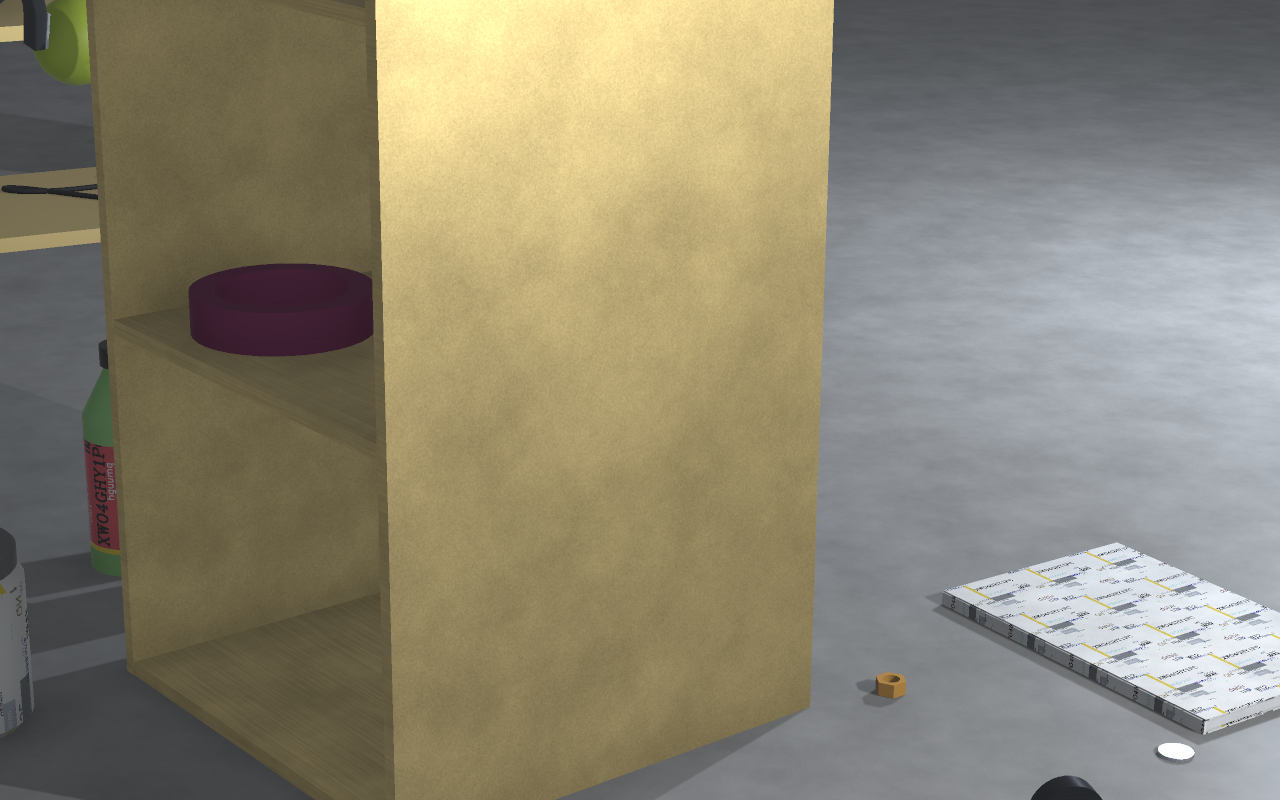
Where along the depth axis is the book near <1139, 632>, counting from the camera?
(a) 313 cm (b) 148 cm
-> (b)
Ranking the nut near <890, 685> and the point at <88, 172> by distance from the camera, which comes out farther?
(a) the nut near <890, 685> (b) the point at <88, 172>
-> (b)
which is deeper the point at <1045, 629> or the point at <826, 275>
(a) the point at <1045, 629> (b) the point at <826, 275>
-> (b)
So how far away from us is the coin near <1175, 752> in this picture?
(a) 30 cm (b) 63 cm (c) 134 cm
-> (c)
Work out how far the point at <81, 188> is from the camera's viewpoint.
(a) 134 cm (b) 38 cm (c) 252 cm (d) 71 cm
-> (c)
